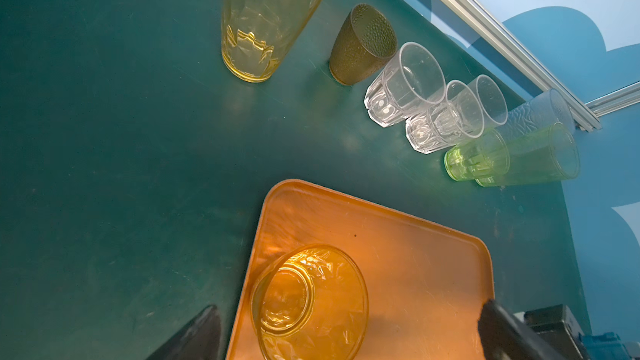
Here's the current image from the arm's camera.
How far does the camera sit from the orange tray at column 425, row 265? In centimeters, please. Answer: Maybe 35.2 centimeters.
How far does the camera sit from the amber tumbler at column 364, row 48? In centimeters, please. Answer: Maybe 30.1 centimeters.
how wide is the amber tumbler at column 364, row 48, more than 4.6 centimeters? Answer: Yes.
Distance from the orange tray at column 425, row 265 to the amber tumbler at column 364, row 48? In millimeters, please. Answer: Around 276 millimeters, point to point.
